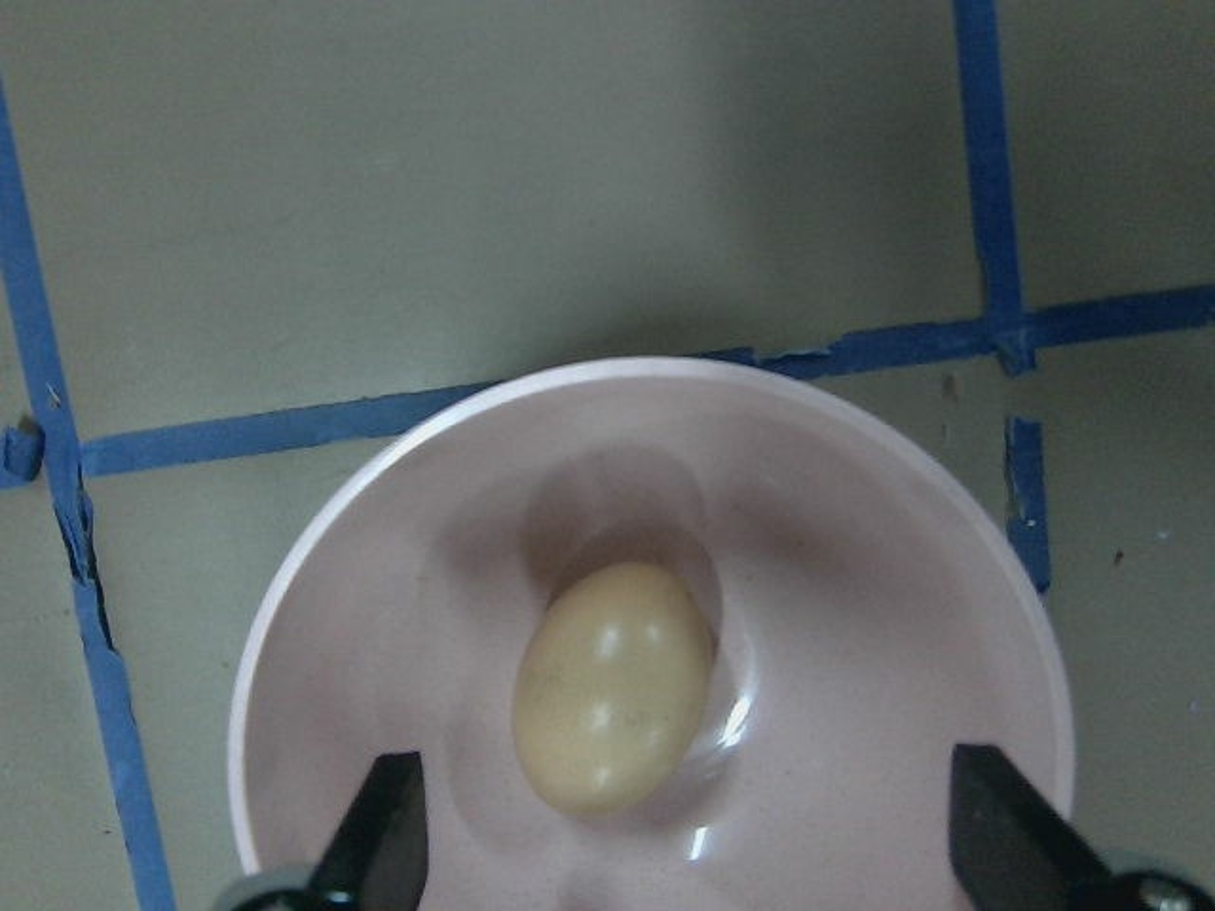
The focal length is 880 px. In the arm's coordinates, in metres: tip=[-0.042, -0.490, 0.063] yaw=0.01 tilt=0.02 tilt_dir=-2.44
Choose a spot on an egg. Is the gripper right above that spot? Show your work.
Egg: pixel (617, 659)
Where the gripper would land: (671, 700)
Error right in the picture ~ -0.012 m
Error up in the picture ~ 0.009 m
Picture right, in the arm's axes = (cos(yaw), sin(yaw)) = (cos(0.01), sin(0.01)) = (1.000, 0.010)
Picture up, in the arm's axes = (-sin(yaw), cos(yaw)) = (-0.010, 1.000)
Move = error right * picture right + error up * picture up = -0.012 * (1.000, 0.010) + 0.009 * (-0.010, 1.000) = (-0.012, 0.009) m
New position = tip + move = (-0.042, -0.490) + (-0.012, 0.009) = (-0.054, -0.481) m
Length of the move = sqrt((-0.012)**2 + 0.009**2) = 0.015 m
Lined up (within 0.02 m)? 0.015 < 0.02, so yes
